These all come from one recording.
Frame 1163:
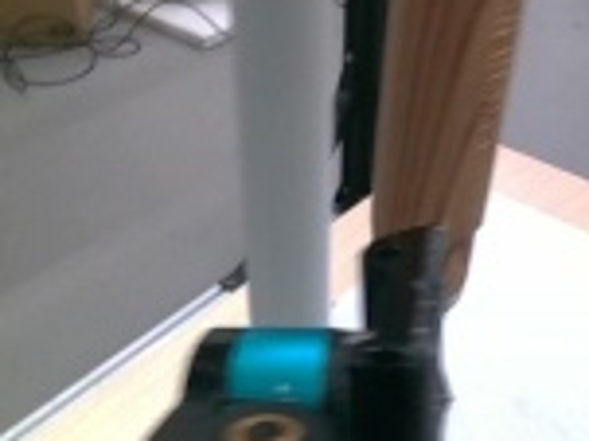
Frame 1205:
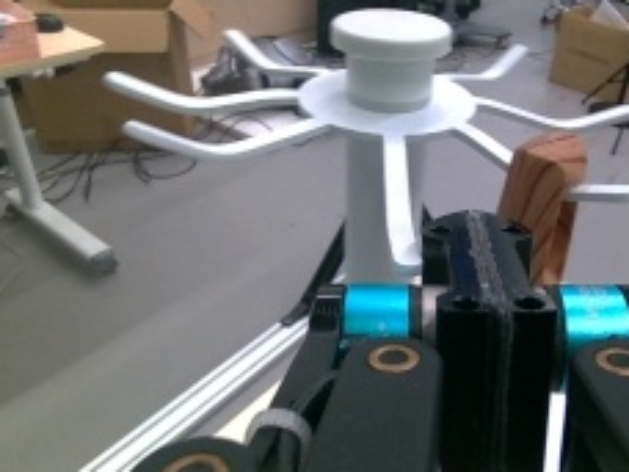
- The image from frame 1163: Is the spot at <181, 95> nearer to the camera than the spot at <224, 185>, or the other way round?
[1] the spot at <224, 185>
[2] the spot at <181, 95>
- 1
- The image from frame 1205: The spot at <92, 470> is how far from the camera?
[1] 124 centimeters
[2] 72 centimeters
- 1
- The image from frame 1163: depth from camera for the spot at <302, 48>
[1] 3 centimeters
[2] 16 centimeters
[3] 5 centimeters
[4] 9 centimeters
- 2
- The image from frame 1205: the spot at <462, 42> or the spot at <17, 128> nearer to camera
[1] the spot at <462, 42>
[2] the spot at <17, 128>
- 2
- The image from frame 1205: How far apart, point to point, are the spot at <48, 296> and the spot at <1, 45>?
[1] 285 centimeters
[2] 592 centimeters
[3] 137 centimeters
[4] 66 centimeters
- 4
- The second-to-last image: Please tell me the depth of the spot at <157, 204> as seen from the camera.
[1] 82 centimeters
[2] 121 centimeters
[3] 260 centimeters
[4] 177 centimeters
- 4
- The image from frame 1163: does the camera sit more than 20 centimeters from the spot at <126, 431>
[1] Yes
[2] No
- 1
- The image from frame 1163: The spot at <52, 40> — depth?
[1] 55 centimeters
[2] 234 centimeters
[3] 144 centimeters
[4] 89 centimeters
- 2
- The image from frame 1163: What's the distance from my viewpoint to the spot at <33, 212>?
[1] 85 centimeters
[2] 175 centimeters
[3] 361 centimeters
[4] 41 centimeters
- 2
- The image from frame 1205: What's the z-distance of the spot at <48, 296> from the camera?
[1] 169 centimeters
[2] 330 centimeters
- 1
